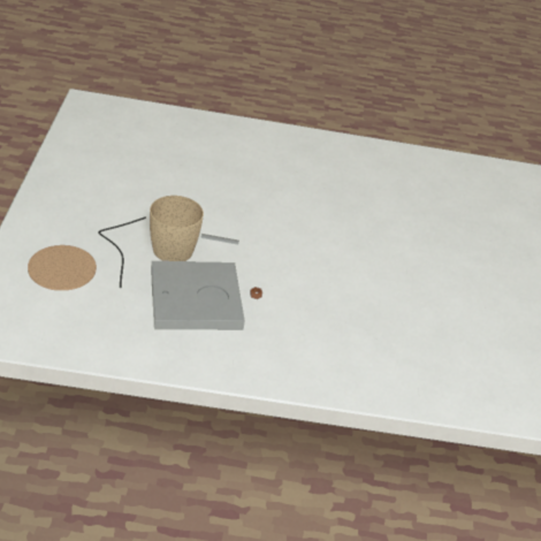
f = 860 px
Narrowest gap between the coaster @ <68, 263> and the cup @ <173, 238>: 8.2 centimetres
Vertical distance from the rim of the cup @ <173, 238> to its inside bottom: 6.5 centimetres
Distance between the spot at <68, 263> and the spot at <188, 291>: 17.3 centimetres
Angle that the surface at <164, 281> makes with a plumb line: 90 degrees
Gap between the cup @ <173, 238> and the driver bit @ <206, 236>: 2.1 centimetres
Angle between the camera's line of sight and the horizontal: 40 degrees
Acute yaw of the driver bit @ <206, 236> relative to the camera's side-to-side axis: 6 degrees
